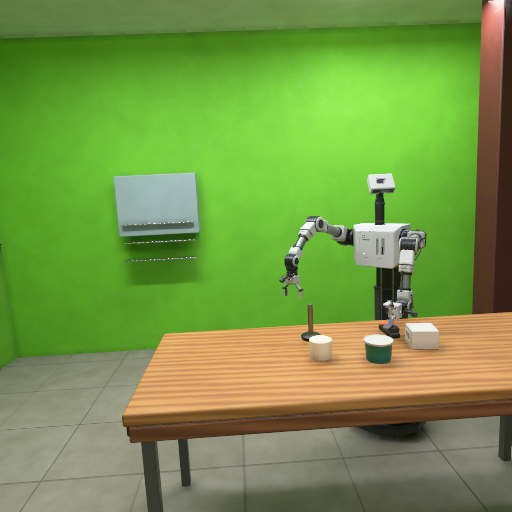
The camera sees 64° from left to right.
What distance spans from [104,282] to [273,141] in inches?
90.43

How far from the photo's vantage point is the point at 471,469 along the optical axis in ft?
7.61

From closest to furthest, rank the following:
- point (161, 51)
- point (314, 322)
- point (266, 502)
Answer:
point (266, 502) < point (161, 51) < point (314, 322)

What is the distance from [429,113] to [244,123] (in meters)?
1.91

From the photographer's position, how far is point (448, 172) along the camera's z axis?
14.096ft

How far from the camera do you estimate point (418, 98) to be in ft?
13.68

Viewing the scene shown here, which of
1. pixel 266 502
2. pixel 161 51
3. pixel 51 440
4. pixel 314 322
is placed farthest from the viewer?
pixel 314 322

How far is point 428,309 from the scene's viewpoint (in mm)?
4511

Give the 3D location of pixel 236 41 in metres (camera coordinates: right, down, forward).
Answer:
(-0.192, -2.110, 4.002)

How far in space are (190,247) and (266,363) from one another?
104.83 inches

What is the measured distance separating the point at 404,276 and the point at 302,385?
2.875 ft

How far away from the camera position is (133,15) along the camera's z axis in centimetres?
354.8

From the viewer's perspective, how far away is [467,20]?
401.7cm

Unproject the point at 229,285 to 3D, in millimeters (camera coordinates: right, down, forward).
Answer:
(-284, 316, 4361)

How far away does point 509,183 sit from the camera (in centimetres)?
328.9

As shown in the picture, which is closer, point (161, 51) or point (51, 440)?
point (51, 440)

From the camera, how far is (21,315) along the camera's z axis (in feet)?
14.10

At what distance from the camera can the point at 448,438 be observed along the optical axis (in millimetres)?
2613

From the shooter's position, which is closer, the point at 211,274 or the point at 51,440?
the point at 51,440

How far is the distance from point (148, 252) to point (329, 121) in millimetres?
2309

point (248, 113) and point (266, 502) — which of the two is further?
point (248, 113)

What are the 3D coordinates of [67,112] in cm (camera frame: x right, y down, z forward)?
(-186.4, -141.9, 402.3)

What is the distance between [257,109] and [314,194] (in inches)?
40.87
